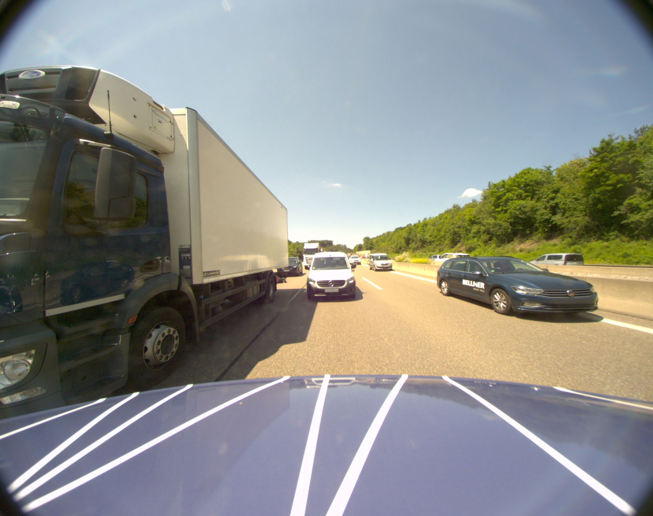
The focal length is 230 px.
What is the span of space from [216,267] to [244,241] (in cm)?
150

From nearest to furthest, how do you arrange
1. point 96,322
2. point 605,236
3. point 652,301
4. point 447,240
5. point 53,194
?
point 96,322 < point 53,194 < point 652,301 < point 605,236 < point 447,240

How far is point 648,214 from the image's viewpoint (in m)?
25.3

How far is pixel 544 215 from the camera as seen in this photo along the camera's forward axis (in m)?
38.1

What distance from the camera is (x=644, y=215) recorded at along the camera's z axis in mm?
25965

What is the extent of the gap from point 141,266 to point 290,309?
16.9 ft

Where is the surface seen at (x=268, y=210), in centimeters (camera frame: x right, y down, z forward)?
(-202, -170, 787)

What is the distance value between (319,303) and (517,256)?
44873mm

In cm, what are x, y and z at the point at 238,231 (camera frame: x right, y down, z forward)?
(-206, -66, 526)

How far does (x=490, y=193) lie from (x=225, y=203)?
61.9 m

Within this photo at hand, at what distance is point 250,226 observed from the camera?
6104 mm

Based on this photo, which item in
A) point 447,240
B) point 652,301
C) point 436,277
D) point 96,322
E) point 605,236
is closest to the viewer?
point 96,322

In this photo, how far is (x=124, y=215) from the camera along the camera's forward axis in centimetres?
220

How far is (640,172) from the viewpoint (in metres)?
26.2

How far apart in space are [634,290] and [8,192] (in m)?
11.4

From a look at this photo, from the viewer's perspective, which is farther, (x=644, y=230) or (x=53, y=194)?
(x=644, y=230)

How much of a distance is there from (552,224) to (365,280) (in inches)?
1678

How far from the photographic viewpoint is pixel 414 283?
43.2ft

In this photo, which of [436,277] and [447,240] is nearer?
[436,277]

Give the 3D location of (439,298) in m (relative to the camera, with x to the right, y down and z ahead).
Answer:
(4.17, 1.41, 8.52)

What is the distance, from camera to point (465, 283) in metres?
7.19

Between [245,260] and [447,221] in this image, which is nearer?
[245,260]

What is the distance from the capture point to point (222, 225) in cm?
452
